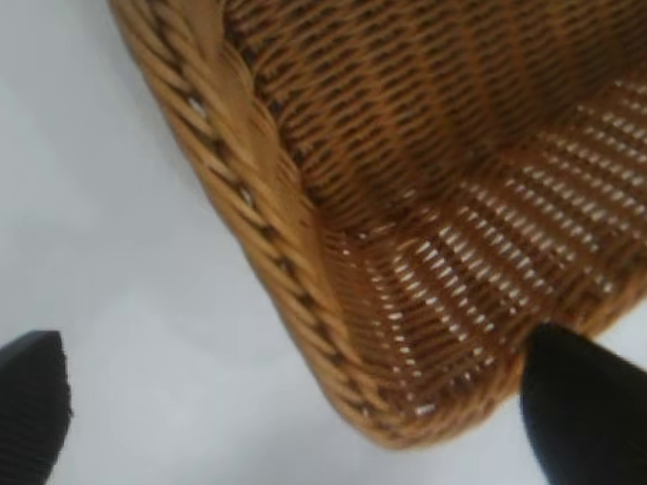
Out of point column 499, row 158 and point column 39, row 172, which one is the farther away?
Point column 499, row 158.
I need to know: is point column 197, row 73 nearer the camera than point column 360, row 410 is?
Yep.
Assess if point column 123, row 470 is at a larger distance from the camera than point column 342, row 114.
Yep.
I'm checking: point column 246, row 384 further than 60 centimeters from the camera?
Nope.
